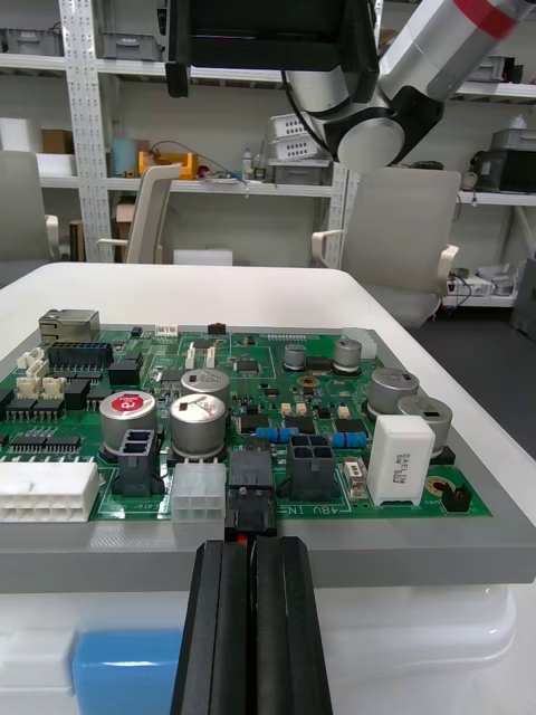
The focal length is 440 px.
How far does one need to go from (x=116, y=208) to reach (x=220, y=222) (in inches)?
27.04

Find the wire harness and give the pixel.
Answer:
(248, 516)

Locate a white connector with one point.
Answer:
(202, 492)

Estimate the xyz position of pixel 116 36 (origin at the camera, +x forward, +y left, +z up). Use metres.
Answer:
(2.241, 0.763, 1.655)

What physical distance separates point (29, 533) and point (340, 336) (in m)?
0.180

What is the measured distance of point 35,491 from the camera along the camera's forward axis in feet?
0.368

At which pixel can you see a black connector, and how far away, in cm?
[310, 464], 12.1 cm

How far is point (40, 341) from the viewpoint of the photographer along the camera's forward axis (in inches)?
8.67

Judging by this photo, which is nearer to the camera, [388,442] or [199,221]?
[388,442]

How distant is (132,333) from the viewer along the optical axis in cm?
23.6

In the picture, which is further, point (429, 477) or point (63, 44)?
point (63, 44)

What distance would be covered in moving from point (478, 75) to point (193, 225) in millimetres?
1942

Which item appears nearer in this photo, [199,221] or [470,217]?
[199,221]

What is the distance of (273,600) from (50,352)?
0.155 metres

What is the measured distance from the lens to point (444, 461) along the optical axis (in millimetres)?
146

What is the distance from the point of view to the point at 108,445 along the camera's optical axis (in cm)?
14.0

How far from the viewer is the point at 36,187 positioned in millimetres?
2054

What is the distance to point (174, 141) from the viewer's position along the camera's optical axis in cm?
288.4

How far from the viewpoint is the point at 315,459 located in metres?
0.121

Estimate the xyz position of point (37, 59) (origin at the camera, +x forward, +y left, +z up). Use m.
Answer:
(2.262, 1.184, 1.548)
